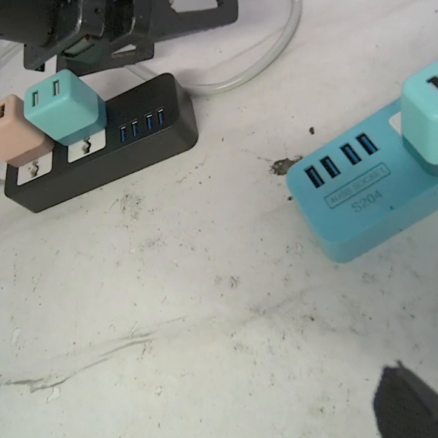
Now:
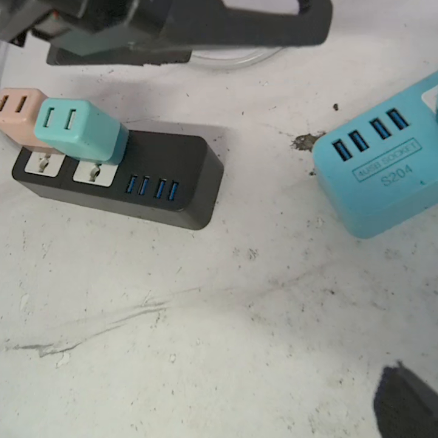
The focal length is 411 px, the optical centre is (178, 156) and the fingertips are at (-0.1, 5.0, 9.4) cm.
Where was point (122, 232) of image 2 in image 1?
[109, 262]
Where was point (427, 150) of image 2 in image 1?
[395, 175]
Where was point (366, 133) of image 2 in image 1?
[336, 159]
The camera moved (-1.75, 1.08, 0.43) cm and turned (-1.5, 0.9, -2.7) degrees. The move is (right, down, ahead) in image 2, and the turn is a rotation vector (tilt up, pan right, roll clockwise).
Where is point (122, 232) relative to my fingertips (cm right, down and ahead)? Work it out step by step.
In image 1: (109, 262)
Lens distortion: small
With the camera's turn undone = (109, 262) rotated by (1.5, -0.9, 2.7) degrees = (98, 247)
Disparity in x = 98 − 122 = -24 px
Pixels from centre = 98 − 178 = -80 px
Depth = (focal length × move right − pixels from centre × move ahead) ÷ disparity = (411 × (-1.75) − (-80) × 0.43) ÷ (-24) = (-719.25 − (-34.4)) ÷ (-24) = -684.85 ÷ (-24) = 28.5 cm
Right of the camera ≈ -3.9 cm
Down from the camera ≈ 4.9 cm
Offset = (right, down, depth) − fingertips = (-3.9, 4.9, 28.5) − (-0.1, 5.0, 9.4) = (-3.8, -0.1, 19.1) cm
Between the fingers? no
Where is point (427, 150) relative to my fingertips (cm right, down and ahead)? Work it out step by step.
In image 1: (395, 175)
Lens distortion: small
With the camera's turn undone = (395, 175) rotated by (1.5, -0.9, 2.7) degrees = (386, 174)
Disparity in x = 386 − 427 = -41 px
Pixels from centre = 386 − 178 = 208 px
Depth = (focal length × move right − pixels from centre × move ahead) ÷ disparity = (411 × (-1.75) − 208 × 0.43) ÷ (-41) = (-719.25 − 89.44) ÷ (-41) = -808.69 ÷ (-41) = 19.7 cm
Right of the camera = (x − centre x) × depth ÷ focal length = (427 − 178) × 19.7 ÷ 411 = 11.9 cm
Down from the camera = (y − centre y) × depth ÷ focal length = (150 − 156) × 19.7 ÷ 411 = -0.3 cm
Offset = (right, down, depth) − fingertips = (11.9, -0.3, 19.7) − (-0.1, 5.0, 9.4) = (12.0, -5.3, 10.3) cm
Between the fingers? no
